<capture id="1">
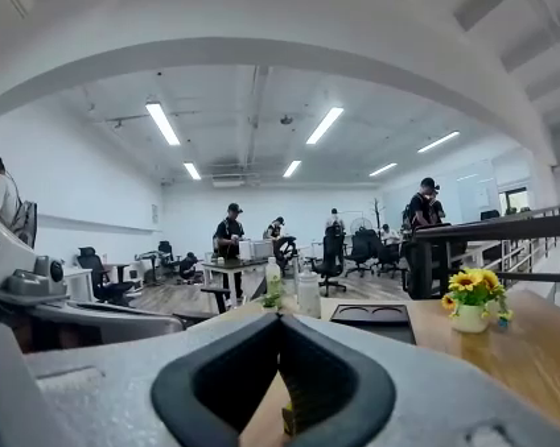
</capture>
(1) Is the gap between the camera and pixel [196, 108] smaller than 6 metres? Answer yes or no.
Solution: Yes.
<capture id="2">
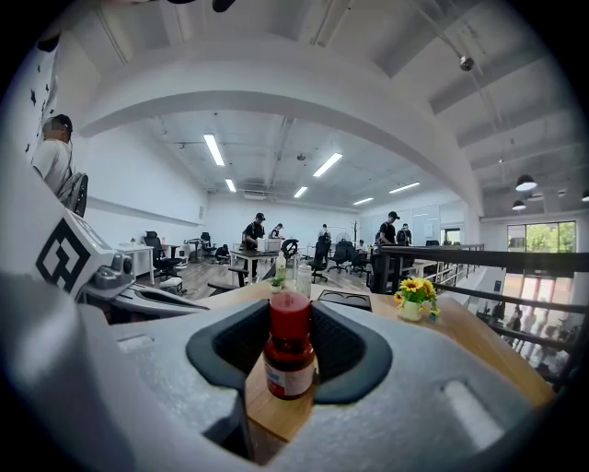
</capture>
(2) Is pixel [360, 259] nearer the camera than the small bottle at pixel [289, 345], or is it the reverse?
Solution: small bottle at pixel [289, 345]
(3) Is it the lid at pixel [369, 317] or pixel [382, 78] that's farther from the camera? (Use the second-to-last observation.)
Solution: pixel [382, 78]
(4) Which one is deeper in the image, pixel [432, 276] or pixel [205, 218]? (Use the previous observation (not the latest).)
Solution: pixel [205, 218]
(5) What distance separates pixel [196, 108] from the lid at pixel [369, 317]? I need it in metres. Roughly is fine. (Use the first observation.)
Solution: 3.9
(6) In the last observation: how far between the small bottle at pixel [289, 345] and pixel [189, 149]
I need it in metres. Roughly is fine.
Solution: 4.6
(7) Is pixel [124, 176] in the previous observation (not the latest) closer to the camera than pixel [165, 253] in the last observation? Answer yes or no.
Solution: No.
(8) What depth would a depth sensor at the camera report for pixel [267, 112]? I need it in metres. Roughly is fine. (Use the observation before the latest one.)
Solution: 3.6
